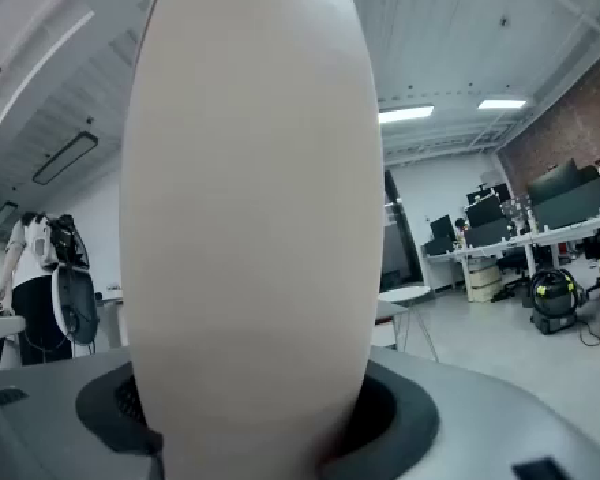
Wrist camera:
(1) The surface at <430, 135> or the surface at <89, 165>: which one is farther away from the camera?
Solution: The surface at <430, 135>.
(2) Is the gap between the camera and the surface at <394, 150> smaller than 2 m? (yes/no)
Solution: No.
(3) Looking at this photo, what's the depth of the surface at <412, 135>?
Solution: 3.40 m.
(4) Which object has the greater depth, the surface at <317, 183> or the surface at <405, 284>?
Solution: The surface at <405, 284>.
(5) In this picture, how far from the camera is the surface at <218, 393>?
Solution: 0.05 m.
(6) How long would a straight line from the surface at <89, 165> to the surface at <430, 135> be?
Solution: 5.51 m.
